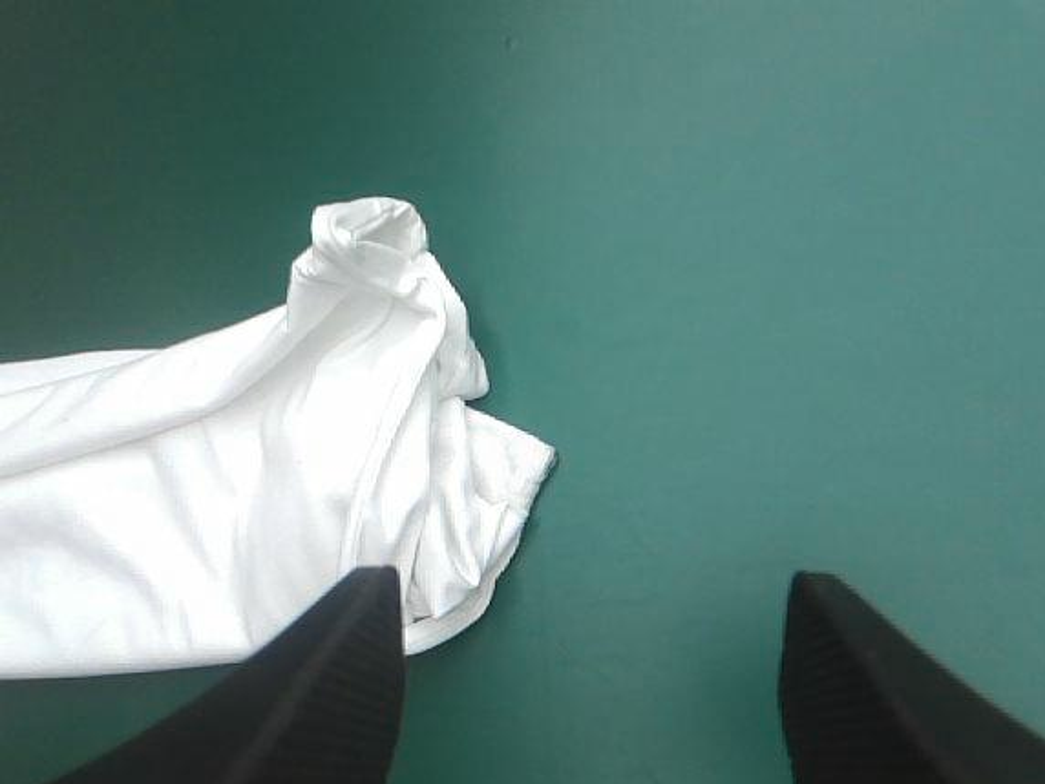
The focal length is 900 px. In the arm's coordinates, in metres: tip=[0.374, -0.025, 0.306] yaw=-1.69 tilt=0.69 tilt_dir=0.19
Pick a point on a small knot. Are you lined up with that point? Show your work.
Small knot: at (377, 240)
Where the gripper would land if it went straight down: (728, 654)
Error right in the picture ≈ -0.126 m
Error up in the picture ≈ 0.151 m
Picture right, in the arm's axes = (cos(yaw), sin(yaw)) = (cos(-1.69), sin(-1.69)) = (-0.119, -0.993)
Picture up, in the arm's axes = (-sin(yaw), cos(yaw)) = (0.993, -0.119)
Move = error right × picture right + error up × picture up = -0.126 × (-0.119, -0.993) + 0.151 × (0.993, -0.119) = (0.165, 0.107) m
Goal = tip + move = (0.374, -0.025) + (0.165, 0.107) = (0.539, 0.082) m
Length of the move = √(0.165² + 0.107²) = 0.197 m
Lined up (within 0.02 m)? 0.197 ≥ 0.02, so no
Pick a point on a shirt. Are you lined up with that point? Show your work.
Shirt: at (220, 492)
Where the gripper would land if it went straight down: (728, 654)
Error right in the picture ≈ -0.210 m
Error up in the picture ≈ 0.062 m
Picture right, in the arm's axes = (cos(yaw), sin(yaw)) = (cos(-1.69), sin(-1.69)) = (-0.119, -0.993)
Picture up, in the arm's axes = (-sin(yaw), cos(yaw)) = (0.993, -0.119)
Move = error right × picture right + error up × picture up = -0.210 × (-0.119, -0.993) + 0.062 × (0.993, -0.119) = (0.087, 0.201) m
Goal = tip + move = (0.374, -0.025) + (0.087, 0.201) = (0.461, 0.176) m
Length of the move = √(0.087² + 0.201²) = 0.219 m
Lined up (within 0.02 m)? 0.219 ≥ 0.02, so no
